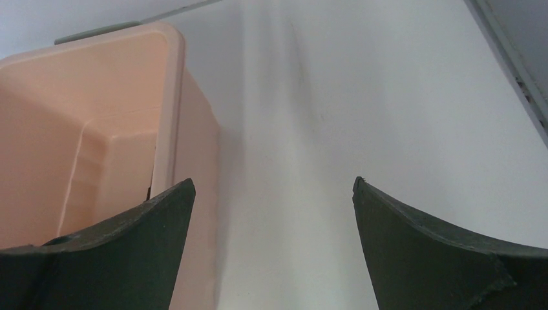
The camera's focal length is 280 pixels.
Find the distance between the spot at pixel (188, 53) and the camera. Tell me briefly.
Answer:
41.3 cm, roughly.
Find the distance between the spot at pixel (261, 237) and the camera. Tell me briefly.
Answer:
29.9 cm, roughly.
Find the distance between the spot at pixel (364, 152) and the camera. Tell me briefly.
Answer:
30.7 cm, roughly.
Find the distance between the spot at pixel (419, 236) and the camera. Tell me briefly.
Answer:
8.1 cm, roughly.
